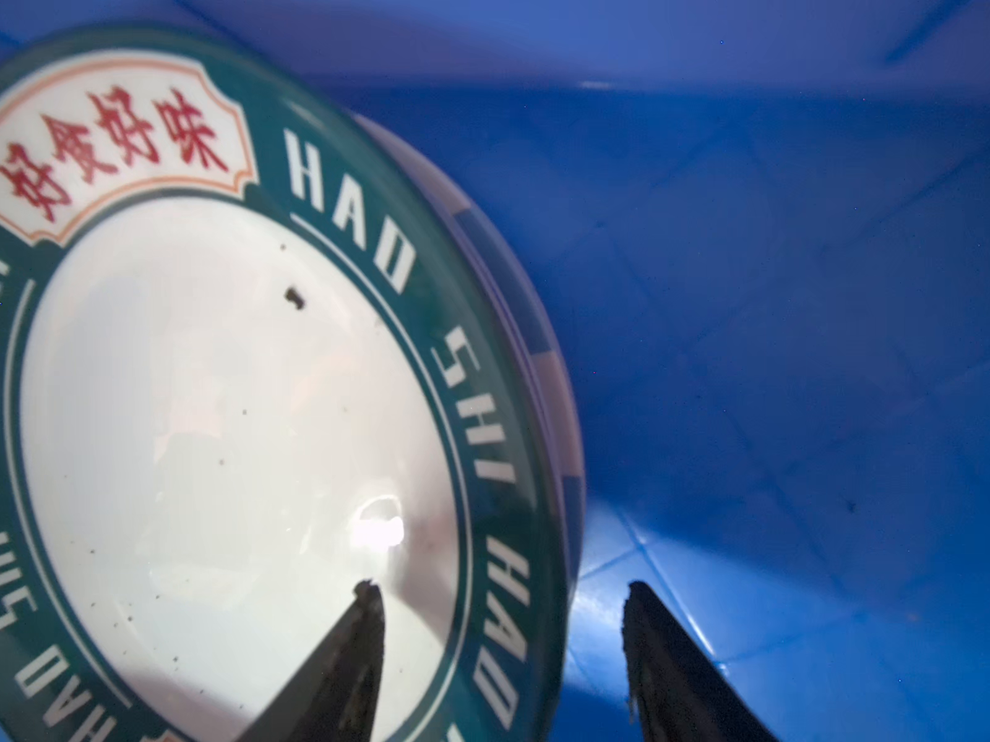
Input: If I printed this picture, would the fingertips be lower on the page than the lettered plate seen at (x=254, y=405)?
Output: Yes.
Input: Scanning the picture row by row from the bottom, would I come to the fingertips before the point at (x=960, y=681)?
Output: No.
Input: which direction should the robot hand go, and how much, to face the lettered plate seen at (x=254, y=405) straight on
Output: Slide 6.3 centimeters to the left and 3.2 centimeters up.
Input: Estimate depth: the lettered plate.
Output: I'd estimate 10.7 centimeters.
